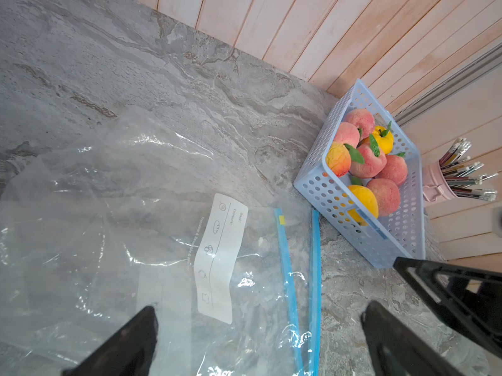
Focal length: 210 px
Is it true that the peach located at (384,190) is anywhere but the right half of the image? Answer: no
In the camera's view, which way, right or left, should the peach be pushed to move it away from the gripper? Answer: right
